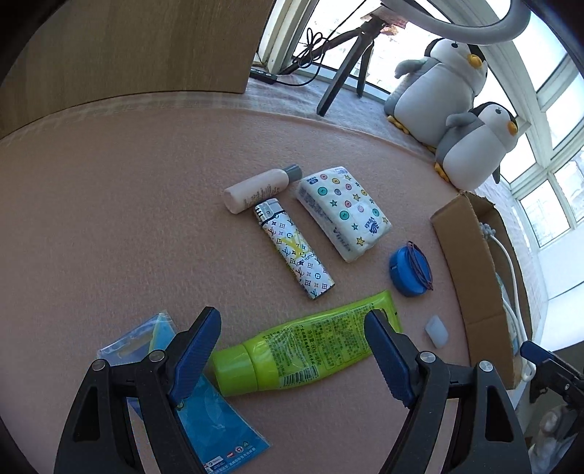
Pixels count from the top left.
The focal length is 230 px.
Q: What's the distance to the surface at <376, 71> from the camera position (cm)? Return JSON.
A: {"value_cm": 36.3}
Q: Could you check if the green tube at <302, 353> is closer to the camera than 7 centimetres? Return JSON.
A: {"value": false}
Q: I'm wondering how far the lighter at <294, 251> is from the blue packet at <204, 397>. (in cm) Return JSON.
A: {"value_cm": 11.5}
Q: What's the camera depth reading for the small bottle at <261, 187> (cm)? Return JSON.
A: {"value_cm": 16.3}
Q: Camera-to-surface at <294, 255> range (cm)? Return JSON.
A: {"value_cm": 15.8}
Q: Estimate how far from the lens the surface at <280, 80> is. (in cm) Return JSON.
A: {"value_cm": 29.7}
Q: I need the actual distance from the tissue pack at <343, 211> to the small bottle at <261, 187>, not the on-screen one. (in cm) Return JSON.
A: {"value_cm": 6.4}
